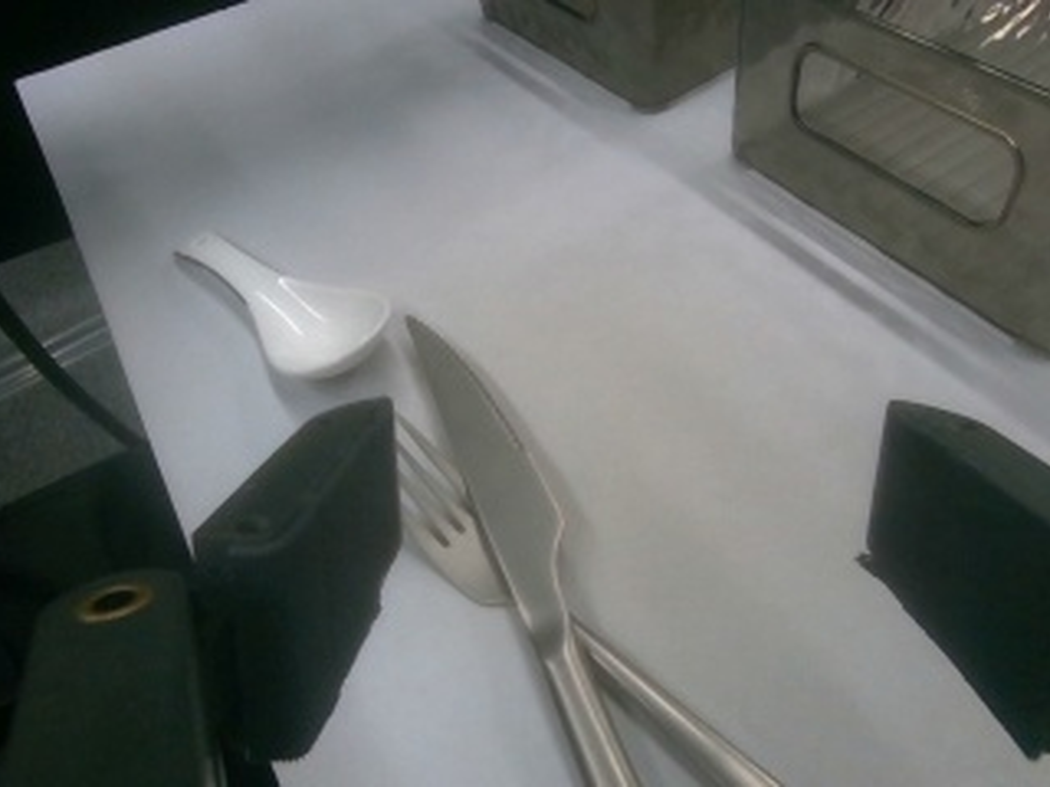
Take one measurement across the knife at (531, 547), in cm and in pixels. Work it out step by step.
Actual size ≈ 1.8 cm
Opposite edges: (499, 561), (560, 536)
Size in the image = √((560 - 499)² + (561 - 536)²) = 66 px
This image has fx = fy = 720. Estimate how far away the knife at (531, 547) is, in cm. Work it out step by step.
Distance from the camera = focal length · actual size / size in the image = 720 · 1.8 / 66 = 19.6 cm
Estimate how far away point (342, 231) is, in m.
0.30
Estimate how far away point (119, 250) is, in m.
0.30
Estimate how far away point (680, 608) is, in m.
0.19
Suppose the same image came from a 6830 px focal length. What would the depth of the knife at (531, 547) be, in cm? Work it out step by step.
Distance from the camera = focal length · actual size / size in the image = 6830 · 1.8 / 66 = 186.3 cm
